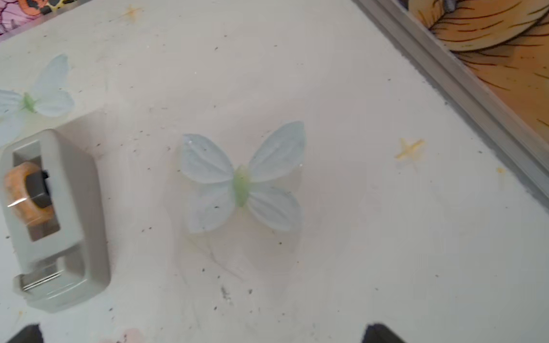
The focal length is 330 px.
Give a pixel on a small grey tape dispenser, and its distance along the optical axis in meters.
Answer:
(54, 222), 0.198 meters

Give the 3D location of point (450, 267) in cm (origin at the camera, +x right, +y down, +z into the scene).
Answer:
(10.4, 5.5, 23.2)

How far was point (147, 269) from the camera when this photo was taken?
22.4 centimetres

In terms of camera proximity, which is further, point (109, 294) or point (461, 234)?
point (461, 234)

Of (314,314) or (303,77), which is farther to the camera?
(303,77)

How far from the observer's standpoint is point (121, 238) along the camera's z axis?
0.761 ft

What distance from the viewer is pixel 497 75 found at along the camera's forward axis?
32.7 cm

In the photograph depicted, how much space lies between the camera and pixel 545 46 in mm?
283

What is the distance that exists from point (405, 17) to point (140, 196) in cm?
32.6

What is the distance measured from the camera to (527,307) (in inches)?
8.83

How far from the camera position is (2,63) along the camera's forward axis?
31.2 centimetres

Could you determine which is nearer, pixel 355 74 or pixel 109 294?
pixel 109 294

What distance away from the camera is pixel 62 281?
0.185 meters

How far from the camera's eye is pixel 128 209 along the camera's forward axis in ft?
0.793

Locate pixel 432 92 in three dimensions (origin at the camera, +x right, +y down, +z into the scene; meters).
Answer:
(0.118, -0.058, 0.284)

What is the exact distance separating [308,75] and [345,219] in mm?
124

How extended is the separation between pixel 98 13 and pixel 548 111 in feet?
1.416

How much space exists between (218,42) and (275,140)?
121 millimetres
